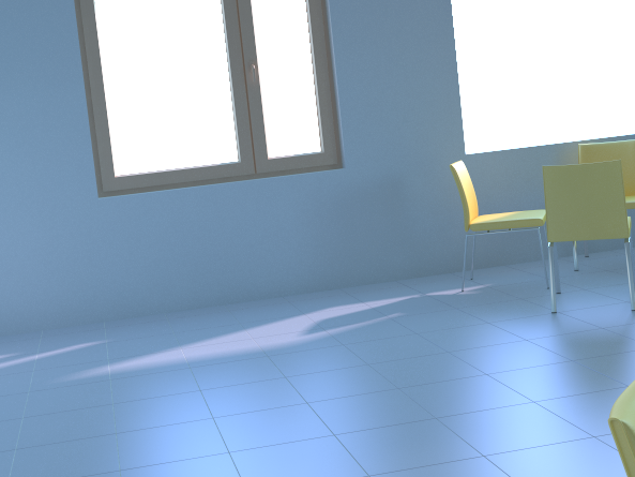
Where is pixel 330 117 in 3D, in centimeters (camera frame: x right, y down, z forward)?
(8, -73, 570)

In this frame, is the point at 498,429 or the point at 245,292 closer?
the point at 498,429

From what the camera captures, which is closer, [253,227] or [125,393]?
[125,393]

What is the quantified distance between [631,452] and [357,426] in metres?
2.26

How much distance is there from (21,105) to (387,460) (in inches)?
129

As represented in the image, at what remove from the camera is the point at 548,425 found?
309cm

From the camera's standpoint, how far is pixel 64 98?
526 cm

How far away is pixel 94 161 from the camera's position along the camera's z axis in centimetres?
541

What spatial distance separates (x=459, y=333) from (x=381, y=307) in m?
0.80

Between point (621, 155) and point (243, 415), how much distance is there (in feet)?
10.9

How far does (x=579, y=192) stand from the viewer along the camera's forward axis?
450 cm

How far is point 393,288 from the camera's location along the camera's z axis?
560 cm

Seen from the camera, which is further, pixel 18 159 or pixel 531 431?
pixel 18 159

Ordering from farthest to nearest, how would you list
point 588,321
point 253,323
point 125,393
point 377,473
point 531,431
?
point 253,323
point 588,321
point 125,393
point 531,431
point 377,473

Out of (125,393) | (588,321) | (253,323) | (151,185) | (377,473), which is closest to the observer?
(377,473)

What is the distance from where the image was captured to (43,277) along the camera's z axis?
5333mm

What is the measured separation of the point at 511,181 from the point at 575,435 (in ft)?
10.3

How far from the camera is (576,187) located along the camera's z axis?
4.49 meters

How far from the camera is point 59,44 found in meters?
5.22

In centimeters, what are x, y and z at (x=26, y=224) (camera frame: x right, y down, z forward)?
(-165, -8, 528)

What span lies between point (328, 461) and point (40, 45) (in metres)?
3.28

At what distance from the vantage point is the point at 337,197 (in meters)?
5.70

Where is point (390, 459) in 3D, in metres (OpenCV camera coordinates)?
(0.22, 0.66, 2.91)
